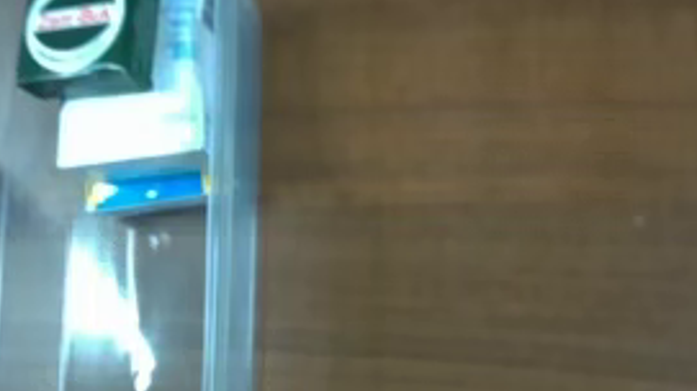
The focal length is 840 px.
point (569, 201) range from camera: 0.443 metres
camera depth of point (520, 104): 0.457 metres
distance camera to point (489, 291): 0.440 metres
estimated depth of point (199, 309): 0.462 metres
